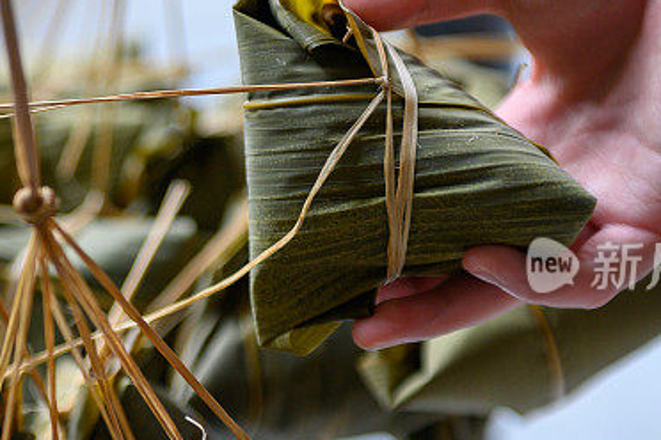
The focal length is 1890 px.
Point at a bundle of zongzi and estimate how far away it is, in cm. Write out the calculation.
Position in the image: (356, 187)
Edges: (235, 27), (523, 247)
Span in the image = √((523 − 235)² + (247 − 27)²) = 362 px
True span ≈ 8.3 cm
Distance = focal length × true span / span in the image = 1890 × 8.3 / 362 = 43.3 cm
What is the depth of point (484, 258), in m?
0.444
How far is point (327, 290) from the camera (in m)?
0.446
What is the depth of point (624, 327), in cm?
51.6
